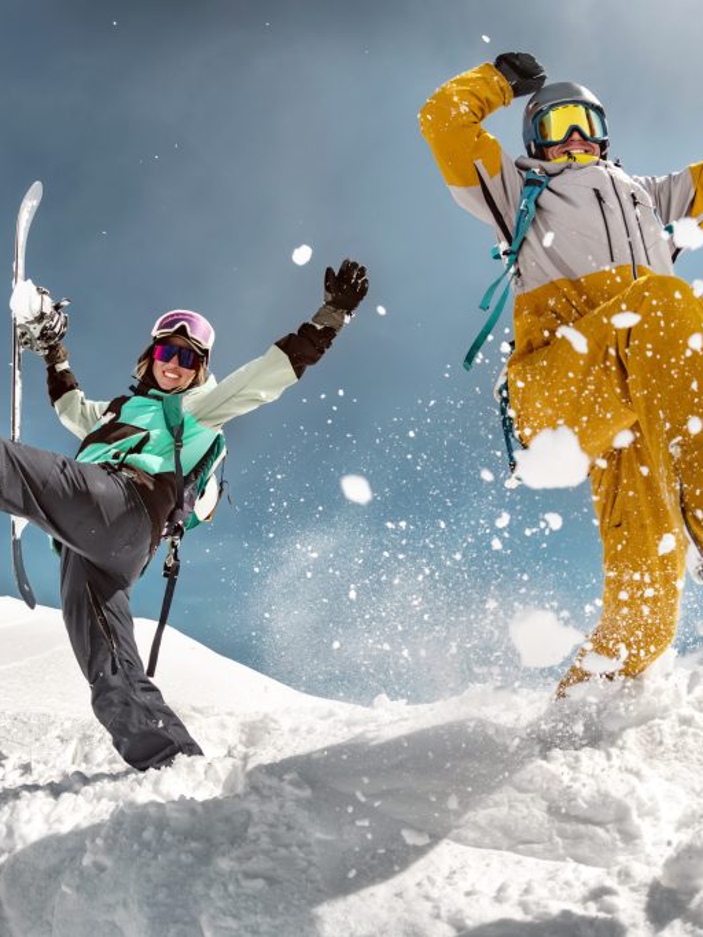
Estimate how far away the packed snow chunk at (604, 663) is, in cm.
273.8
